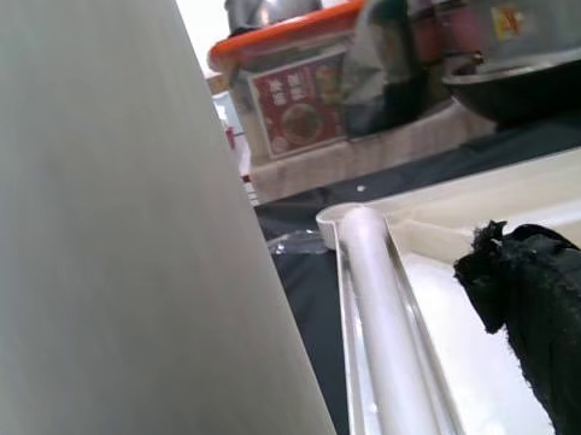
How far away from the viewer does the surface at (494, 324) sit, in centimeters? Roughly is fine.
Around 9 centimeters.
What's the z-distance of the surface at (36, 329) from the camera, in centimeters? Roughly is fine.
Around 6 centimeters.
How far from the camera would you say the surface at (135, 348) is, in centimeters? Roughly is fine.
Depth: 6 centimeters.
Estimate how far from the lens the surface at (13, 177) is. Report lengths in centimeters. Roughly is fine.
6 centimeters, roughly.
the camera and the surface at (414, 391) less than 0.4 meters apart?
yes
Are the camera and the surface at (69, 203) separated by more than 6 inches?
no
